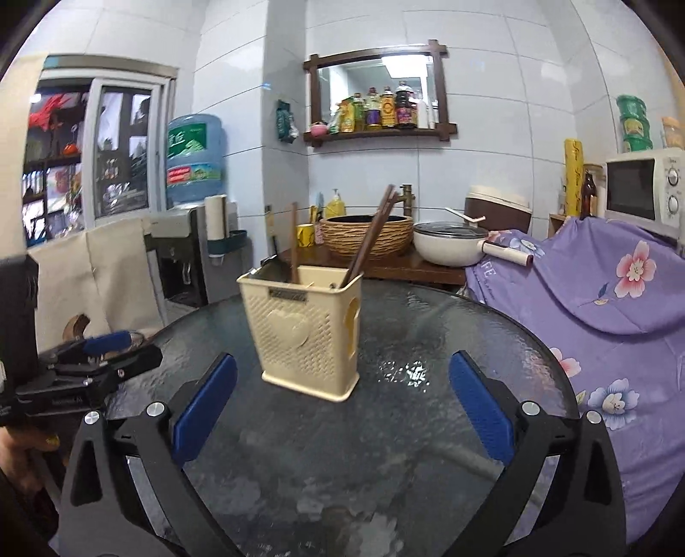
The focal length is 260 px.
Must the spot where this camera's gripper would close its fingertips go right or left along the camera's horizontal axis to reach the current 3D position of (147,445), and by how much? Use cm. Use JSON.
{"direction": "left", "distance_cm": 5.9}

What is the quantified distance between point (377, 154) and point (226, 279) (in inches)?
36.82

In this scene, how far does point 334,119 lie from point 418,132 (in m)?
0.412

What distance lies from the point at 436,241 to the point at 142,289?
4.105ft

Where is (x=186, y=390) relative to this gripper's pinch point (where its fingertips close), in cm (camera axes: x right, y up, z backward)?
(-5.9, -0.6, 5.1)

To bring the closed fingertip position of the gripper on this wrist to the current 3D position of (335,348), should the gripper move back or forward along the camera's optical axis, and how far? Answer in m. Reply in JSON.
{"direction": "forward", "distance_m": 0.157}

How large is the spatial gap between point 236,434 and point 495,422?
28.4 centimetres

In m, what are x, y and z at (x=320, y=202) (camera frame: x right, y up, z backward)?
(-0.115, 0.394, -1.360)

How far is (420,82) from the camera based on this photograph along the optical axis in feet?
3.324

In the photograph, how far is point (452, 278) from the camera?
2.655 feet

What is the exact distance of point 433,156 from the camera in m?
1.119

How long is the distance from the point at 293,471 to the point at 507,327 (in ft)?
1.527

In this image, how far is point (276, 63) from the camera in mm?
930

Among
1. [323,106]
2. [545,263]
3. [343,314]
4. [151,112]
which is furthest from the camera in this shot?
[323,106]

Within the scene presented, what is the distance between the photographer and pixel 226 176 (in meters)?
1.077

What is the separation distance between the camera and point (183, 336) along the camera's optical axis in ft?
1.526

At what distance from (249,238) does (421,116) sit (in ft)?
3.147

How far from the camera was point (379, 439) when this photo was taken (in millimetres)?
248

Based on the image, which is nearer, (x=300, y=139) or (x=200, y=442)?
(x=200, y=442)

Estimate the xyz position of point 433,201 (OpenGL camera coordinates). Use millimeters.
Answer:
(438, 363, -1186)

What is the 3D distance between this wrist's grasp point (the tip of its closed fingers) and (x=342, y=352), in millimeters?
172

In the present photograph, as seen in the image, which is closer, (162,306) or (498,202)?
(498,202)

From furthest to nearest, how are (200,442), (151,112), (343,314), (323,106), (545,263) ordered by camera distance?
(323,106)
(151,112)
(545,263)
(343,314)
(200,442)

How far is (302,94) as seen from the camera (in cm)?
118.4

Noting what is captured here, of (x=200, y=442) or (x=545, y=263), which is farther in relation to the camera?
(x=545, y=263)

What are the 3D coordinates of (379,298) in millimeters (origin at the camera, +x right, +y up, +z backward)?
(92, -53, -642)

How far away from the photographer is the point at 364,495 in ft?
0.587
